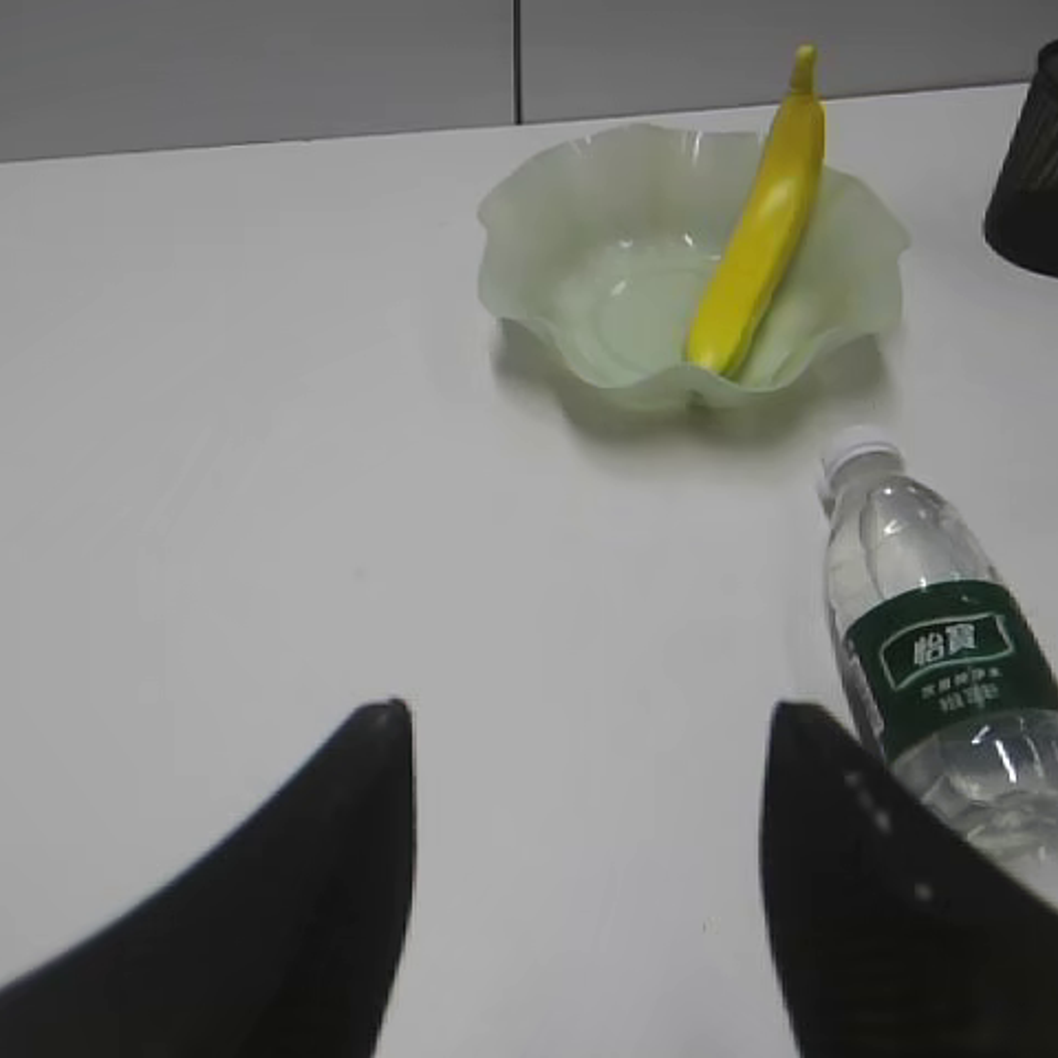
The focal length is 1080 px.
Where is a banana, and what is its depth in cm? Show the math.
Pixel: (770, 230)
Edge pixels: (748, 203), (805, 225)
Span in the image = √((805 - 748)² + (225 - 203)²) = 61 px
Actual span ≈ 3.1 cm
Depth = focal length · actual span / span in the image = 1080 · 3.1 / 61 = 54.9 cm
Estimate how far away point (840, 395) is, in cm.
53.0
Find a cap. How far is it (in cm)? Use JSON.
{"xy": [858, 441], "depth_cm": 45.6}
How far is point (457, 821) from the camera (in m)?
0.374
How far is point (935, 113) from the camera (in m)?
0.727
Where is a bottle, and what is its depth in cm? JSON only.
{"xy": [946, 673], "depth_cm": 36.2}
